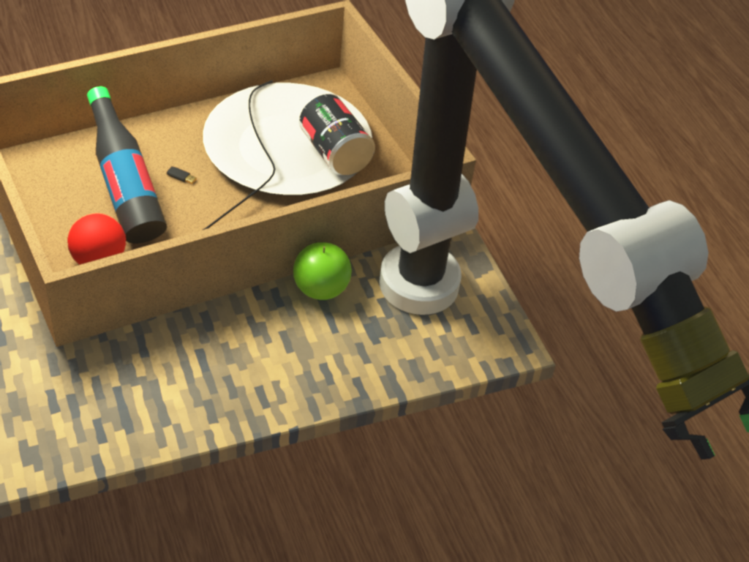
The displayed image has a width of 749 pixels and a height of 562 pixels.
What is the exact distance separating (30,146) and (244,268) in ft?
1.378

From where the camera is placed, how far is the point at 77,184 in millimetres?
1712

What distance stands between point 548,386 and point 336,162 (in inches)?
34.78

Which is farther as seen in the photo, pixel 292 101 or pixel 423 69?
pixel 292 101

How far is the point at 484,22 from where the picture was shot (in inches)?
49.13

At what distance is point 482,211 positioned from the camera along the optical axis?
8.907ft

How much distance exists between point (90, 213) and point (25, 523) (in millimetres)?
694

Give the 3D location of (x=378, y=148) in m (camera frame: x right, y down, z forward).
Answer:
(0.006, -0.202, 1.819)

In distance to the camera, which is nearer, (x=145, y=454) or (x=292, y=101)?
(x=145, y=454)

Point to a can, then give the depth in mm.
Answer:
[336, 135], 1693 mm

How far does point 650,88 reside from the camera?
3078 mm

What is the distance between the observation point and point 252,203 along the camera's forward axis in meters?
1.715

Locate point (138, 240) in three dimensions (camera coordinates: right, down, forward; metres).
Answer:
(-0.322, -0.055, 1.633)

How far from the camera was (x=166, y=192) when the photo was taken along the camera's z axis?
1.716m

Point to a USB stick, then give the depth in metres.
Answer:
[181, 175], 1.729 metres

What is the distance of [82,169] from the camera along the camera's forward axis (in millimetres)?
1733

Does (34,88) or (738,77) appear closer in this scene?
(34,88)

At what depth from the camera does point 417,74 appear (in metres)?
3.036

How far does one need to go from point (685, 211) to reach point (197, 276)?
2.176 ft
